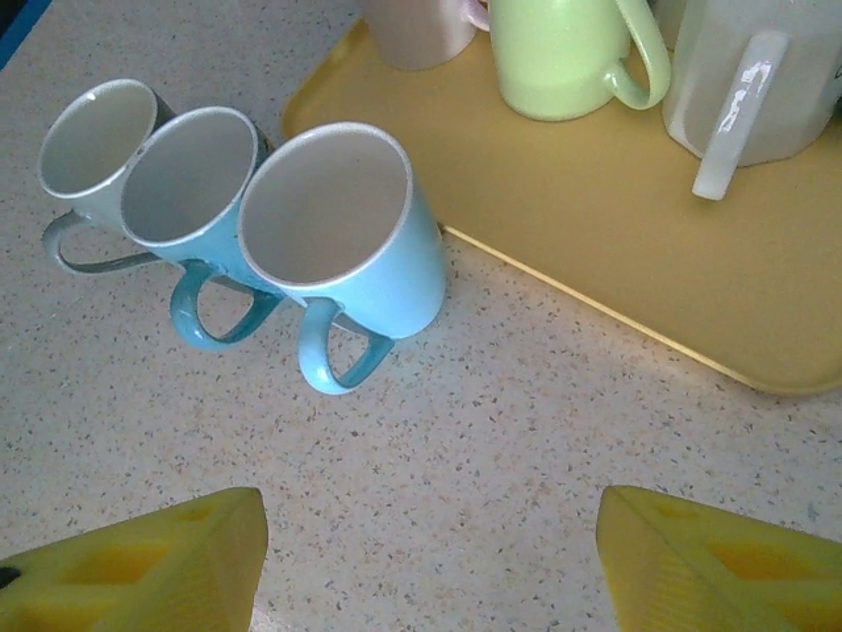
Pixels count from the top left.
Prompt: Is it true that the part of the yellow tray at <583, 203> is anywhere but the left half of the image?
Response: Yes

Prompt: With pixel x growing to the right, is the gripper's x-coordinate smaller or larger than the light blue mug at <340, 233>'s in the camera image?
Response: Larger

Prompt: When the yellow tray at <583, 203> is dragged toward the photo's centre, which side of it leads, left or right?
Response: Left

